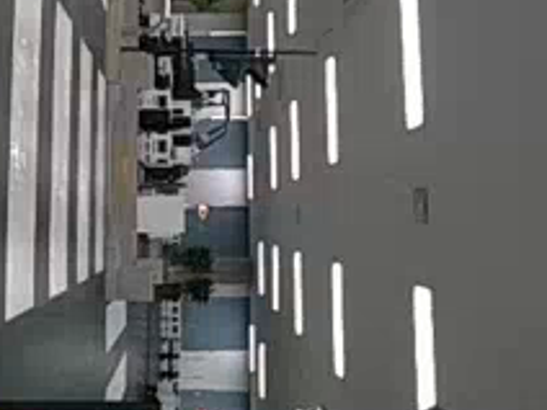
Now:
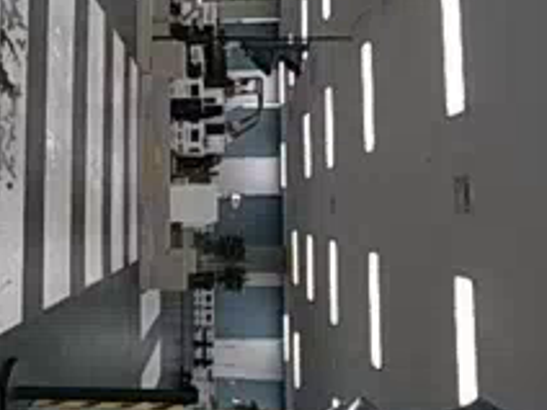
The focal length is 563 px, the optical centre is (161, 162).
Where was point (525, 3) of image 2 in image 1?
[479, 22]
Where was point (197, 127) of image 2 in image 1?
[164, 138]
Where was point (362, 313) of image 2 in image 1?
[325, 323]
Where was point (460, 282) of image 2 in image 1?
[419, 292]
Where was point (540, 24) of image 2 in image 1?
[493, 42]
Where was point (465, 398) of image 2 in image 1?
[423, 405]
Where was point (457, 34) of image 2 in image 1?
[417, 50]
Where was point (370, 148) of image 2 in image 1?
[333, 160]
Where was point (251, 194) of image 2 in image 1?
[218, 205]
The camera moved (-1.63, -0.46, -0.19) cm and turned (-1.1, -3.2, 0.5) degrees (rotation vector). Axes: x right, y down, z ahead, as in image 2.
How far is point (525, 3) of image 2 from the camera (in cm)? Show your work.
Same point in image 1: (479, 22)
Lens distortion: small
With the camera's turn undone = (479, 22) rotated by (1.1, 3.2, -0.5) degrees = (522, 2)
Shift in x = 522 - 525 = -3 px, too small to triangulate
Estimated depth ≈ 312.4 cm
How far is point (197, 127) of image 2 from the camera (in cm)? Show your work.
Same point in image 1: (164, 138)
Lens distortion: small
With the camera's turn undone = (164, 138) rotated by (1.1, 3.2, -0.5) degrees = (195, 127)
Shift in x = 195 - 197 = -2 px, too small to triangulate
Estimated depth ≈ 941.2 cm
